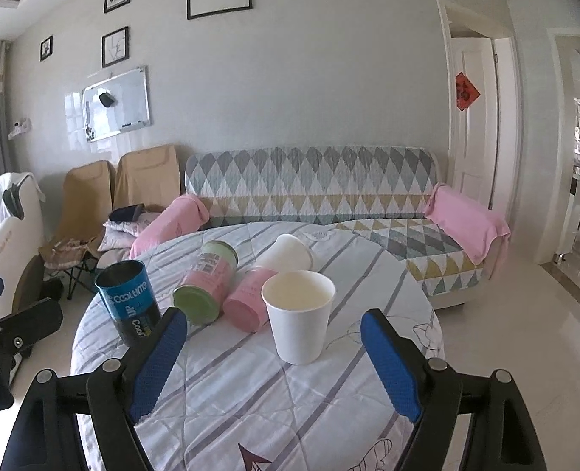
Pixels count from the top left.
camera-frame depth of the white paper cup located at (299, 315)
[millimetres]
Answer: It's roughly 221 mm from the lens.
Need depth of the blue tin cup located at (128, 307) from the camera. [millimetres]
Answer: Estimated at 234 mm.
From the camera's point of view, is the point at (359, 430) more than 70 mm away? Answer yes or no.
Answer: Yes
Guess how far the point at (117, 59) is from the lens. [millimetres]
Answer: 1197 mm.
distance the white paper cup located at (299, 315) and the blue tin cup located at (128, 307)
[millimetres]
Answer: Just about 180 mm.
